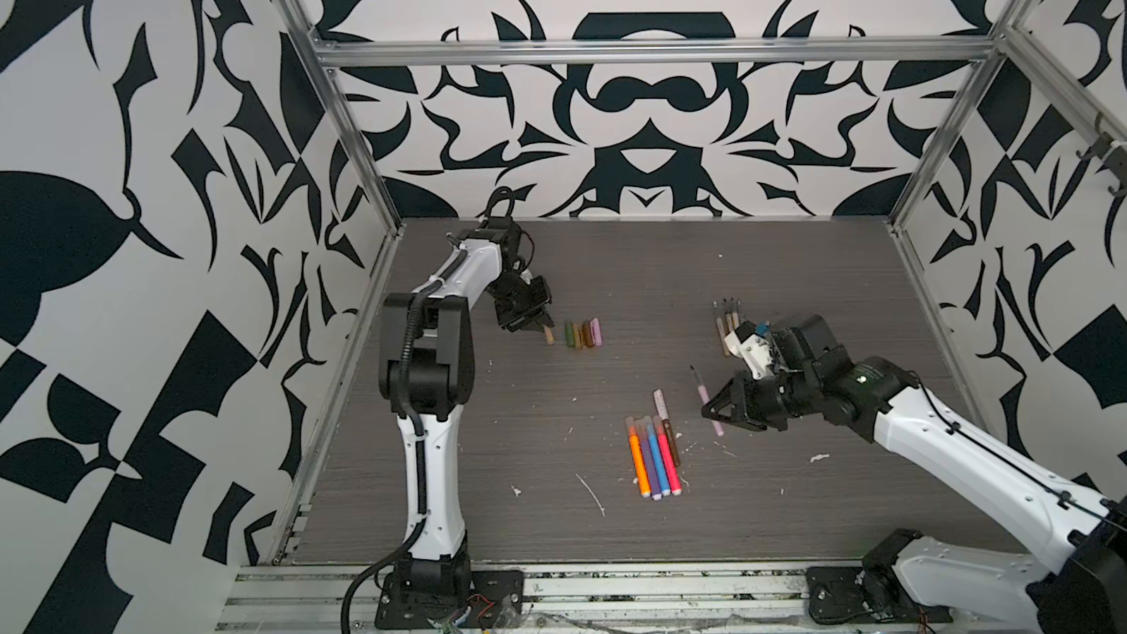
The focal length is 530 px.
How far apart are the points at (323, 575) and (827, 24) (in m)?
1.194
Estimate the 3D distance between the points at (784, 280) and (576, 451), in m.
0.577
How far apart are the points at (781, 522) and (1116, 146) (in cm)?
68.8
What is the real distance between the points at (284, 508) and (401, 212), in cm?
66.1
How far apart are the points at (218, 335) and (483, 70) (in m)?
0.608
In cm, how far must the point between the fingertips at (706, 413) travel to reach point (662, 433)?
15.2
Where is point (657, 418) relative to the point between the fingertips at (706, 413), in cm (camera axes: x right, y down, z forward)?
-6.2, 4.6, 14.5
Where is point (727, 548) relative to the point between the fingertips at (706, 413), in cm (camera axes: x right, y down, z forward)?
3.6, 20.6, 2.1
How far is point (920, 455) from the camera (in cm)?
52.6
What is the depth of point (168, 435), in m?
0.660
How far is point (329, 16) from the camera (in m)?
0.922
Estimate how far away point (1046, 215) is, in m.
0.850
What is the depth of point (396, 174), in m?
1.172
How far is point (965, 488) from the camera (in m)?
0.493
